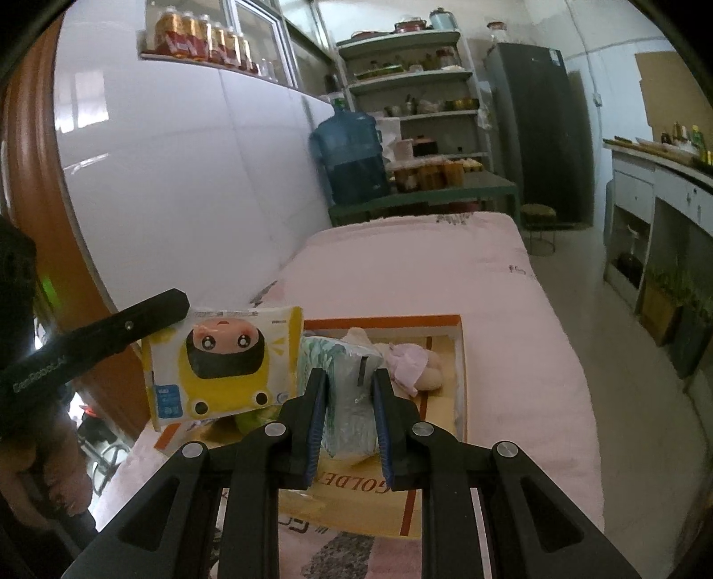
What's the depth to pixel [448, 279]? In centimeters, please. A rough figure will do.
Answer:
Somewhere near 42 centimeters.
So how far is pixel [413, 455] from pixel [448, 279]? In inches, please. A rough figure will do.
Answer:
Best guess: 15 inches.
